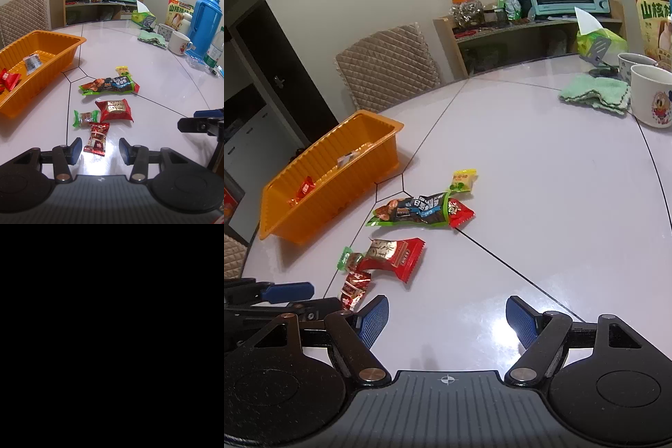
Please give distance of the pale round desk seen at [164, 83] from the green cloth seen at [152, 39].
About 244 mm
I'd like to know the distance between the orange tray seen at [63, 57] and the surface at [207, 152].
About 389 mm
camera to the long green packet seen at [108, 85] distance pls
About 253 mm
